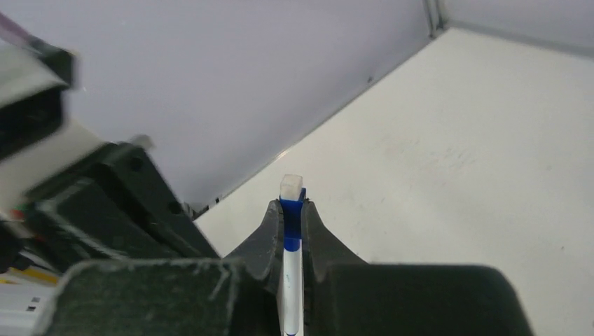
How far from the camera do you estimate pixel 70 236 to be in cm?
13.9

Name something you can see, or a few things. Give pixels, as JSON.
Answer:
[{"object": "white pen", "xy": [292, 241]}]

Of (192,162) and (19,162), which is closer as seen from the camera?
(19,162)

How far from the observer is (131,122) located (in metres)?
0.58

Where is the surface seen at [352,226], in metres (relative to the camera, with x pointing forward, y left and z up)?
(0.444, -0.081, -0.082)

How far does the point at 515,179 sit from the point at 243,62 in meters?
0.49

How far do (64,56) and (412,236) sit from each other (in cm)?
38.6

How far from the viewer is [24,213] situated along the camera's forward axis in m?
0.13

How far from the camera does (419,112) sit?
51.7 centimetres

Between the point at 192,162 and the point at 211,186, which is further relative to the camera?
the point at 211,186

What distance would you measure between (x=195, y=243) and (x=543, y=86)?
512 millimetres

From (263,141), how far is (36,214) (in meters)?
0.60

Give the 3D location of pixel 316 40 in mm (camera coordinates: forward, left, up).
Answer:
(626, -41, 271)

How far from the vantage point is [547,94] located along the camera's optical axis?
0.42 meters

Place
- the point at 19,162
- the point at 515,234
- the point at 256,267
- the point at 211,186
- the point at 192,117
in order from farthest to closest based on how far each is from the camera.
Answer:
the point at 211,186 > the point at 192,117 > the point at 515,234 > the point at 19,162 > the point at 256,267

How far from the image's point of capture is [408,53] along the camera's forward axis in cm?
70.6

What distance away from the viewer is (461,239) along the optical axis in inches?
14.17

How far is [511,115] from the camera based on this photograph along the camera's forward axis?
1.400 feet
